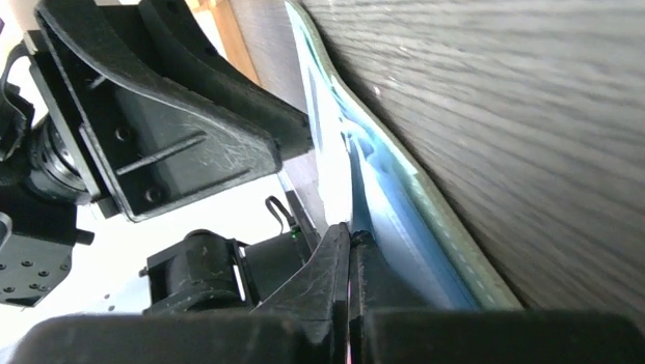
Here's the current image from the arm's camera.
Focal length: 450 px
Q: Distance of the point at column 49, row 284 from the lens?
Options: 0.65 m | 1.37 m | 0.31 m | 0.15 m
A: 0.31 m
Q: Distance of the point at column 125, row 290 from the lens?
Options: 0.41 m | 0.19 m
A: 0.41 m
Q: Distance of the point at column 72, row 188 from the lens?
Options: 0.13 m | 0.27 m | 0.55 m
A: 0.27 m
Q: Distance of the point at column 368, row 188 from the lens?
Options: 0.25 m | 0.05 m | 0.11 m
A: 0.11 m
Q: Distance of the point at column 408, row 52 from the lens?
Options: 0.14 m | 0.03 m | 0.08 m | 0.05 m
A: 0.08 m
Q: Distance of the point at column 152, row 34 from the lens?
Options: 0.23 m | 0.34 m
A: 0.23 m
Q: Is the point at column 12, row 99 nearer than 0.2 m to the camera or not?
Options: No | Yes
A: No
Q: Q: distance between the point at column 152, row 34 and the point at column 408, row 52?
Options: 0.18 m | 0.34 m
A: 0.18 m
